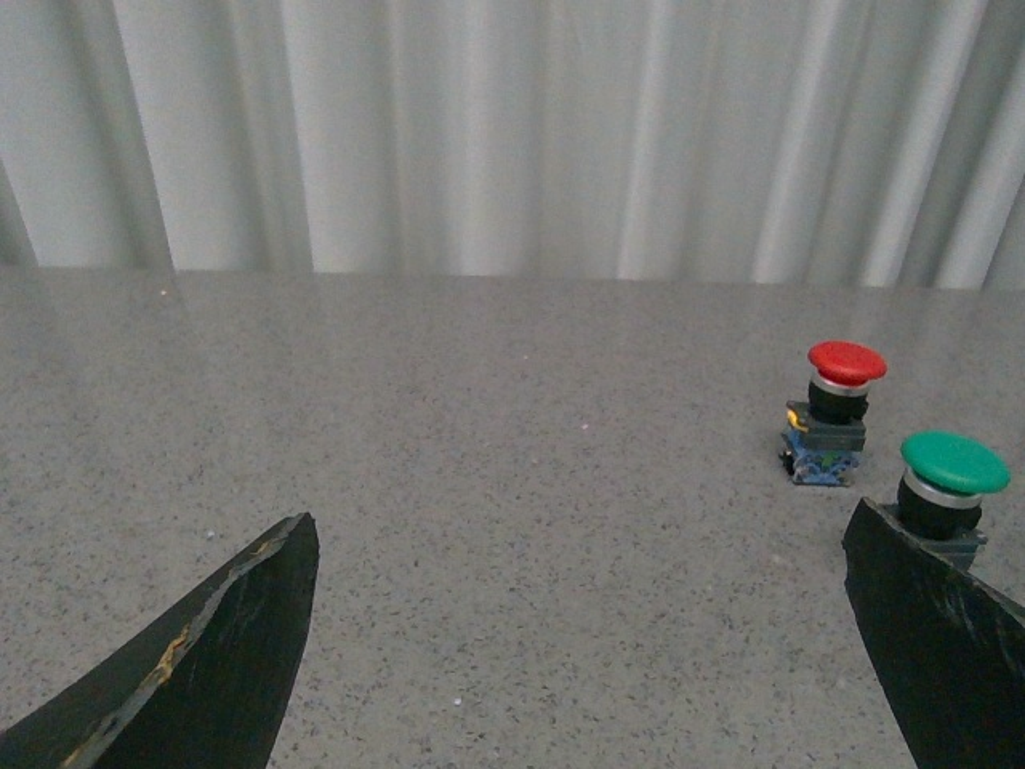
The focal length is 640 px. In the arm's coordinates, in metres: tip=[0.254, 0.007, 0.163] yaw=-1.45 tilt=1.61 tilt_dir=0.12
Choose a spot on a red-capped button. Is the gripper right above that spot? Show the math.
Red-capped button: pixel (849, 364)
Going straight down, the gripper lands: below the picture
Offset right in the picture ≈ 0.167 m
Offset up in the picture ≈ 0.211 m
Picture right, in the arm's axes = (cos(yaw), sin(yaw)) = (cos(-1.45), sin(-1.45)) = (0.121, -0.993)
Picture up, in the arm's axes = (-sin(yaw), cos(yaw)) = (0.993, 0.121)
Move = offset right × picture right + offset up × picture up = 0.167 × (0.121, -0.993) + 0.211 × (0.993, 0.121) = (0.230, -0.140) m
New position = tip + move = (0.254, 0.007) + (0.230, -0.140) = (0.484, -0.133) m
Length of the move = √(0.230² + (-0.140)²) = 0.269 m
Lined up (within 0.02 m)? 0.269 ≥ 0.02, so no
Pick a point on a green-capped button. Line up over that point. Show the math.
Green-capped button: pixel (955, 463)
Going straight down, the gripper lands: below the picture
Offset right in the picture ≈ 0.168 m
Offset up in the picture ≈ 0.127 m
Picture right, in the arm's axes = (cos(yaw), sin(yaw)) = (cos(-1.45), sin(-1.45)) = (0.121, -0.993)
Picture up, in the arm's axes = (-sin(yaw), cos(yaw)) = (0.993, 0.121)
Move = offset right × picture right + offset up × picture up = 0.168 × (0.121, -0.993) + 0.127 × (0.993, 0.121) = (0.146, -0.151) m
New position = tip + move = (0.254, 0.007) + (0.146, -0.151) = (0.400, -0.144) m
Length of the move = √(0.146² + (-0.151)²) = 0.210 m
Lined up already (within 0.02 m)? 0.210 ≥ 0.02, so no
